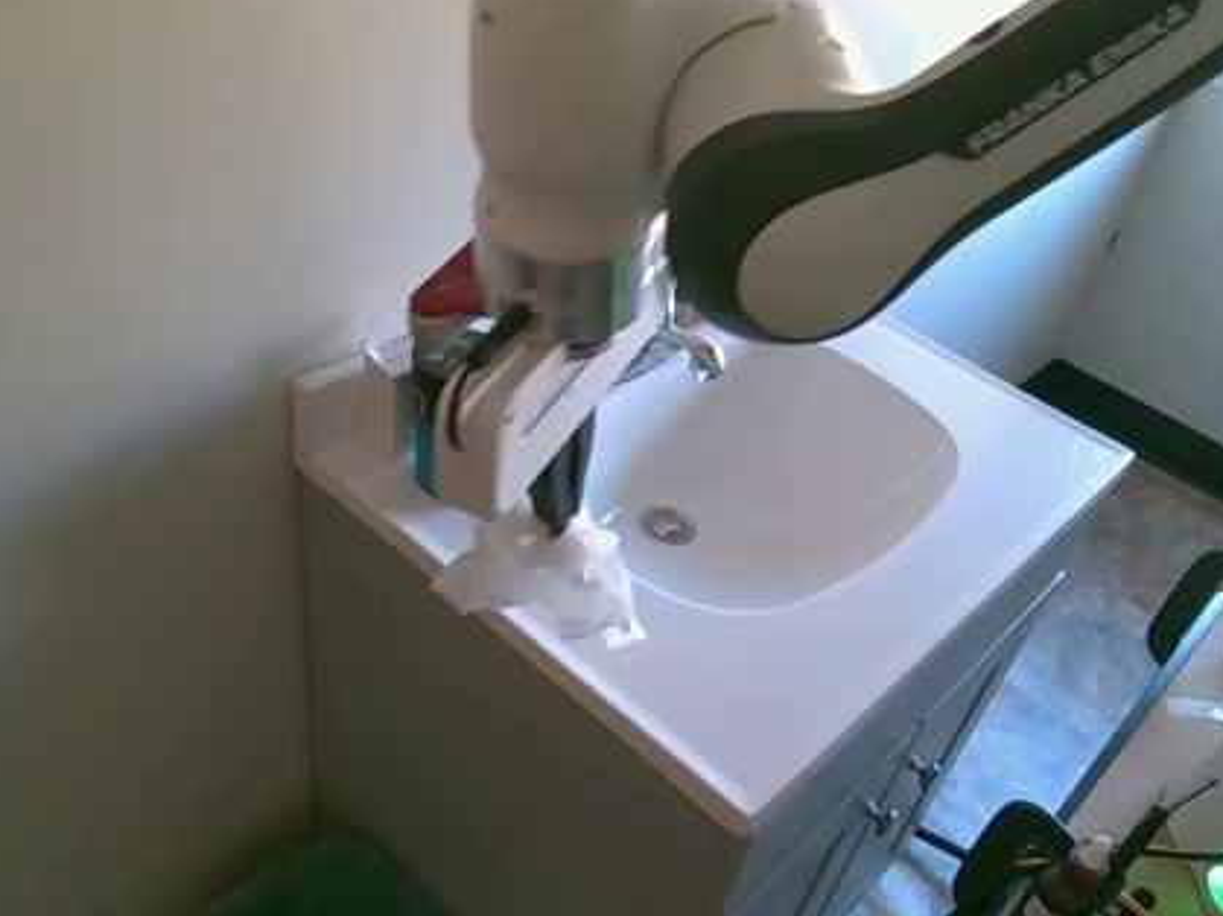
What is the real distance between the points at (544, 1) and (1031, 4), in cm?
17.9
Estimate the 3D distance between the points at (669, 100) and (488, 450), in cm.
17.6
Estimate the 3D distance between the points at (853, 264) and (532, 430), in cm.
20.1
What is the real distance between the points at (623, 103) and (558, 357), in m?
0.134
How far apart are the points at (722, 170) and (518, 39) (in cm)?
10.4
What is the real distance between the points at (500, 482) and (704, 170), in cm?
19.5
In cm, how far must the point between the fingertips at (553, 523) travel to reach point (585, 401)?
11.3
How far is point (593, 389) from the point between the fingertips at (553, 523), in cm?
11.4
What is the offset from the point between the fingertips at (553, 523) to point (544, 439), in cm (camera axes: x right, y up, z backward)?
-0.1, 4.2, 12.0
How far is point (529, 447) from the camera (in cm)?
58.1
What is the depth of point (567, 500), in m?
0.686
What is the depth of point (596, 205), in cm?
50.4
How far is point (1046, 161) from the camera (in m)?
0.422
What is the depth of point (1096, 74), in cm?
40.1
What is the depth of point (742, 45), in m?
0.468
